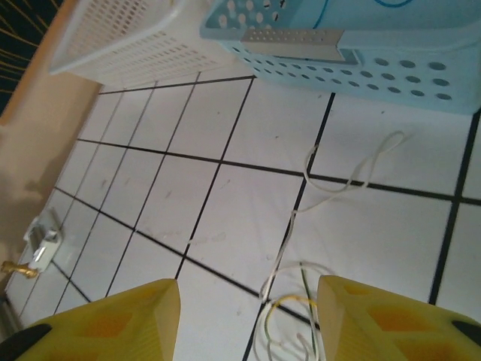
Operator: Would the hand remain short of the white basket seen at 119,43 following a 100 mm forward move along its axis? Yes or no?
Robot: yes
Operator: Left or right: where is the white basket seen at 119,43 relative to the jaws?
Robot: left
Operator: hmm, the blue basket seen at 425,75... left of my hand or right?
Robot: right
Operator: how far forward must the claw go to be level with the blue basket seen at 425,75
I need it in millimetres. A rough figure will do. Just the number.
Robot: 103
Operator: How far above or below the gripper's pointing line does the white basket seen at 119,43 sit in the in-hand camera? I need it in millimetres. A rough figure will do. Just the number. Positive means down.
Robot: -66
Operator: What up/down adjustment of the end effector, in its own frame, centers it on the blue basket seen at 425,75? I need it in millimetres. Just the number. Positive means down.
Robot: -53
